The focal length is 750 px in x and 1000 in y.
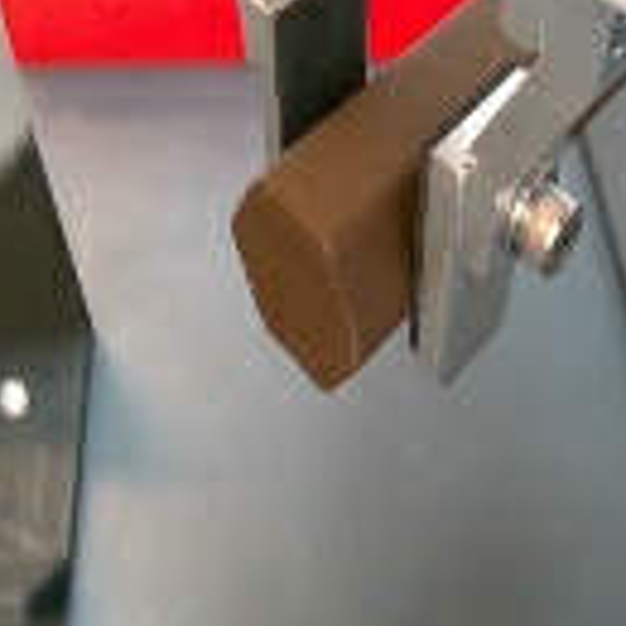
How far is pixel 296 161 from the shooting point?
125mm

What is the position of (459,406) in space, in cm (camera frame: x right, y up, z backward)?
(5.4, -2.6, -27.1)

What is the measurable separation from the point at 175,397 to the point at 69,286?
47 mm

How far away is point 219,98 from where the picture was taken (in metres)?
0.36

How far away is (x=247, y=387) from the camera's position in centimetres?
27.8

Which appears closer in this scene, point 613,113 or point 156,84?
point 613,113

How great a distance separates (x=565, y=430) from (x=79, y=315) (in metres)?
0.18

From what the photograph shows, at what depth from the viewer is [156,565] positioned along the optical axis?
0.801 ft

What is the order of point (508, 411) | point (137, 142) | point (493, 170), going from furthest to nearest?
1. point (137, 142)
2. point (508, 411)
3. point (493, 170)

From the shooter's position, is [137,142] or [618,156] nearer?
[618,156]

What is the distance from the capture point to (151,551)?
0.25m

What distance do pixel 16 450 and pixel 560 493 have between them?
0.19 m

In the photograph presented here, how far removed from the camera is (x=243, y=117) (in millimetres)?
354

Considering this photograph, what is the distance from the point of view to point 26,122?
356 mm

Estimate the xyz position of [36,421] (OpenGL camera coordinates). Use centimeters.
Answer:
(-9.7, -2.9, -26.6)

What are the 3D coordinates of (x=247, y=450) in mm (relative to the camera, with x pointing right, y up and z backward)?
(-23, -37, -265)

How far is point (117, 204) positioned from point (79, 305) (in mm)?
59

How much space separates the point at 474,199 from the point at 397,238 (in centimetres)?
1.8

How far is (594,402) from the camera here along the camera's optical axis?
0.883 feet

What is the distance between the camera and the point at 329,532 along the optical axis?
0.812 ft

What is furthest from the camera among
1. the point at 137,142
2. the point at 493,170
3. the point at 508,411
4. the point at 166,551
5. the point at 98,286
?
the point at 137,142

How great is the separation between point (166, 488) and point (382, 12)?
7.73 inches

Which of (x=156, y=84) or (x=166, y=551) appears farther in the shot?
(x=156, y=84)
